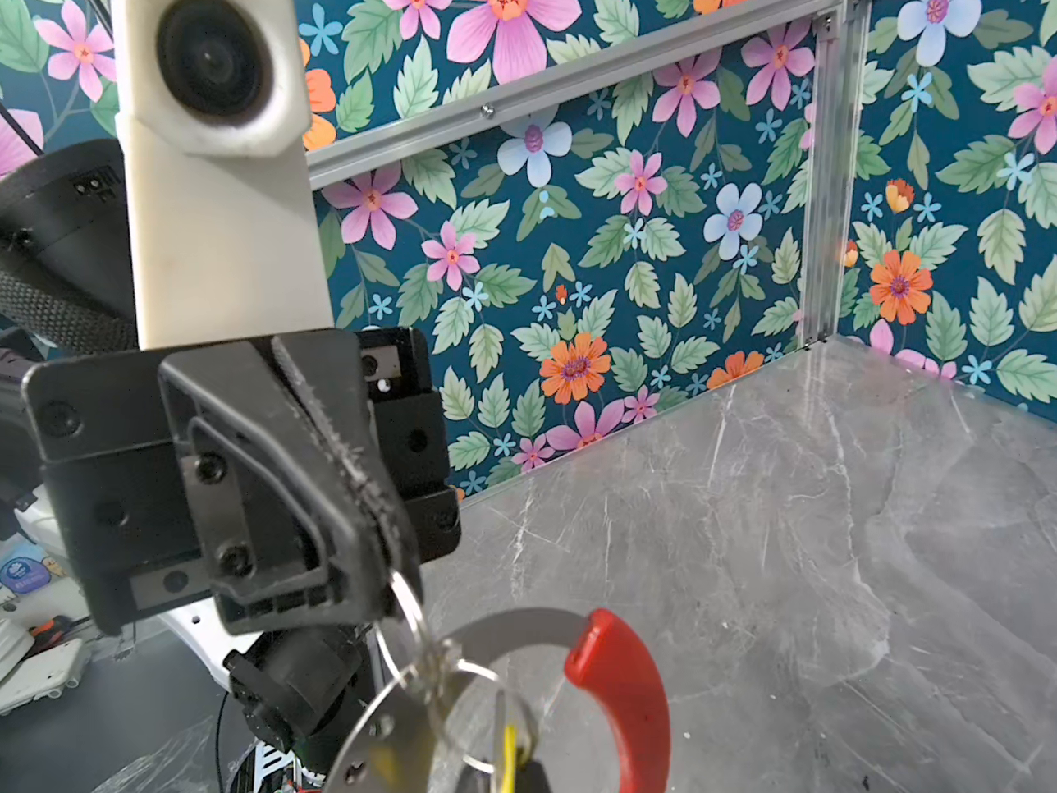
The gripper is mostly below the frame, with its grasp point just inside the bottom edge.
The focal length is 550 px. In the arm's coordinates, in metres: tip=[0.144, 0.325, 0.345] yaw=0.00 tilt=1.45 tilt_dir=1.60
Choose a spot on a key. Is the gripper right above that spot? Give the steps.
Key: pixel (505, 792)
Going straight down, the gripper lands: below the image
Error right in the image: about 0.006 m
Error up in the image: about -0.008 m, after correcting for the viewing angle (in raw pixels, the point is above the landing spot)
Image right, in the arm's axes = (cos(yaw), sin(yaw)) = (cos(0.00), sin(0.00)) = (1.000, 0.000)
Image up, in the arm's axes = (-sin(yaw), cos(yaw)) = (0.000, 1.000)
Move = error right * image right + error up * image up = 0.006 * (1.000, 0.000) + (-0.008) * (0.000, 1.000) = (0.006, -0.008) m
New position = tip + move = (0.144, 0.325) + (0.006, -0.008) = (0.150, 0.317) m
Distance to move = sqrt(0.006^2 + (-0.008)^2) = 0.010 m
Lined up (within 0.02 m)? 0.010 < 0.02, so yes
